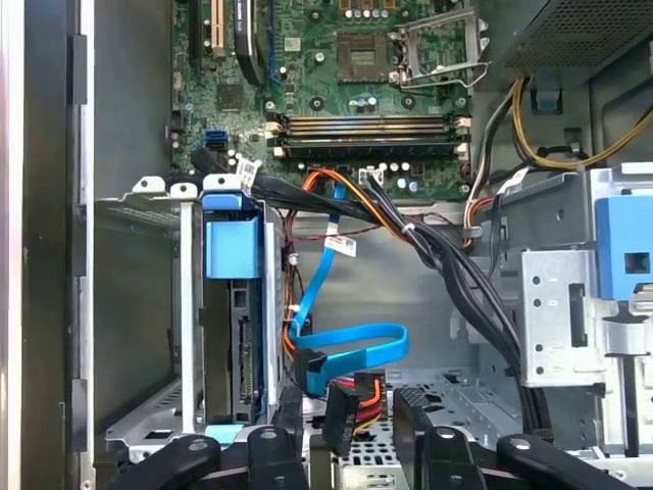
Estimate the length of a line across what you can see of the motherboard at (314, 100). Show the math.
Real size ≈ 24.2 cm
Edge pixels: (173, 100), (468, 100)
Size in the image = 468 - 173 = 295 px
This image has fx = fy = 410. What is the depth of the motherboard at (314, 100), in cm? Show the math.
Distance = focal length * real size / size in the image = 410 * 24.2 / 295 = 33.6 cm
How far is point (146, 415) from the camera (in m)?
0.215
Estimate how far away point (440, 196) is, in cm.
33.0
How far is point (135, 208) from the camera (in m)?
0.220
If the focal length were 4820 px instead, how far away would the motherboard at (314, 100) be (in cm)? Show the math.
Distance = focal length * real size / size in the image = 4820 * 24.2 / 295 = 395.4 cm
